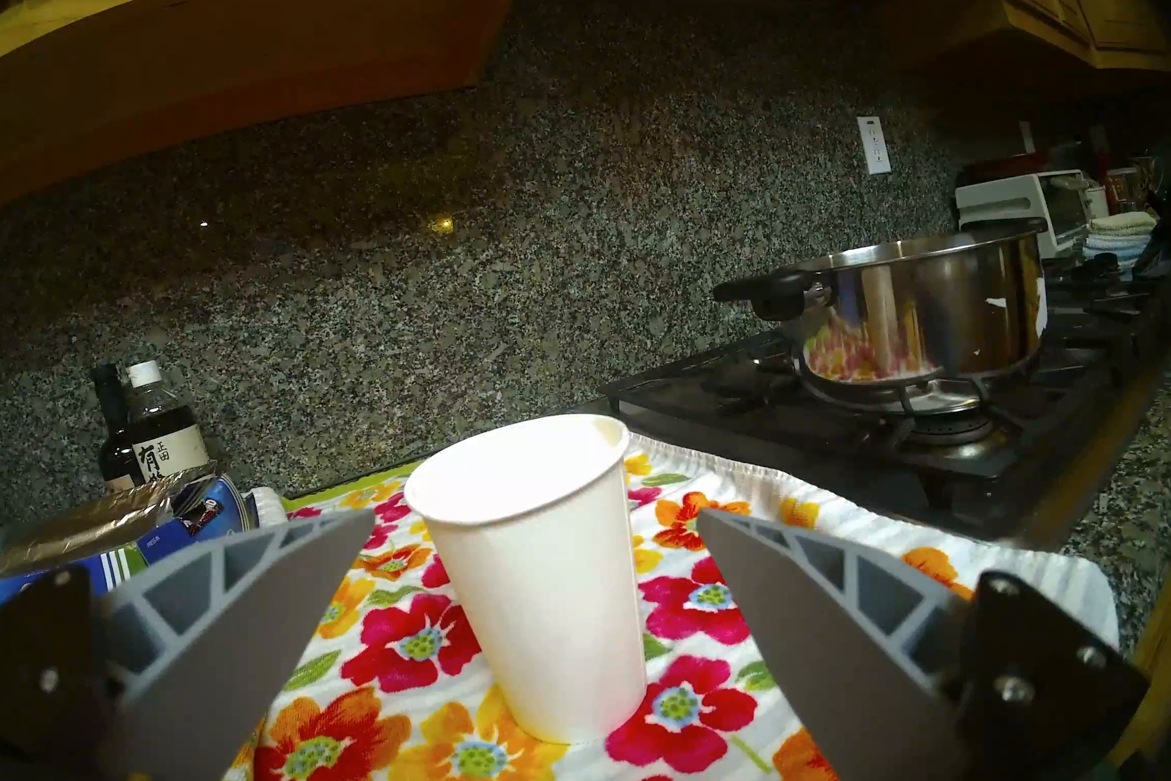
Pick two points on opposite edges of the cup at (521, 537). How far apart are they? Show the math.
True span ≈ 12.4 cm
Edges: (514, 424), (534, 736)
Apparent span = sqrt((534 - 514)^2 + (736 - 424)^2) = 313 px
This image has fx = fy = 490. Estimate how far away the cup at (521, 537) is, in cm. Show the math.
Distance = focal length * true span / apparent span = 490 * 12.4 / 313 = 19.4 cm
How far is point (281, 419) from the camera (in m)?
0.593
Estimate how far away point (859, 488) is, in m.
0.280
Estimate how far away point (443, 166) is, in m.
0.626
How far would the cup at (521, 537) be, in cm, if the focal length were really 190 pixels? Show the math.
Distance = focal length * true span / apparent span = 190 * 12.4 / 313 = 7.5 cm
